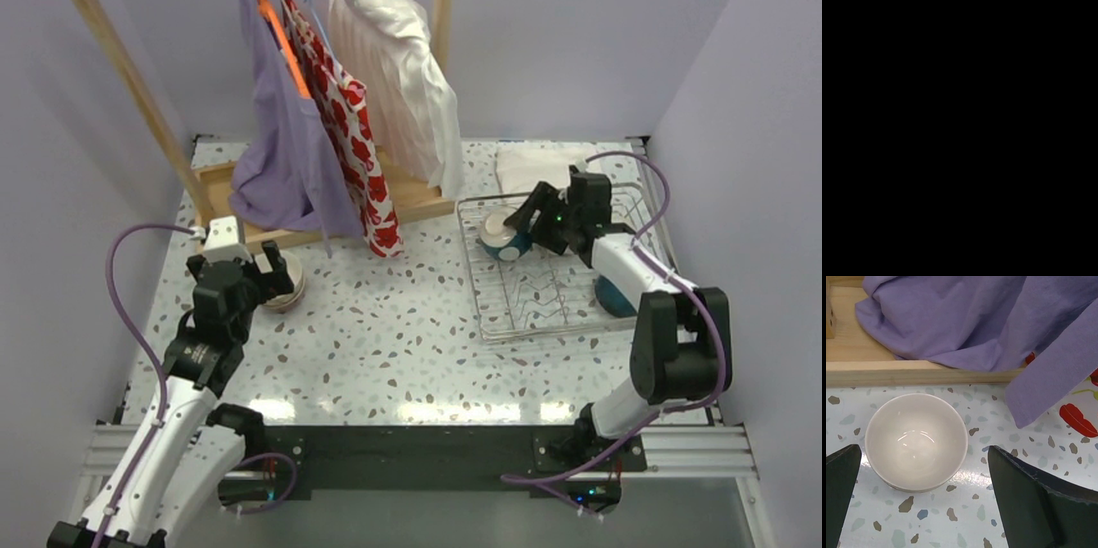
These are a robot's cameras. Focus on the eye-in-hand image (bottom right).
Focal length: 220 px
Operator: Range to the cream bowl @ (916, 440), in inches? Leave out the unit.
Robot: 11.9
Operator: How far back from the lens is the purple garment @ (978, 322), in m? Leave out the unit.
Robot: 0.294
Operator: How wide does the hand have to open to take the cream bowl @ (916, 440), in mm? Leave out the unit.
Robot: 115
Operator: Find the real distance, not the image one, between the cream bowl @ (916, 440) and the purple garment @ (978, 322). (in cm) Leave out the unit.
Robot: 18.0
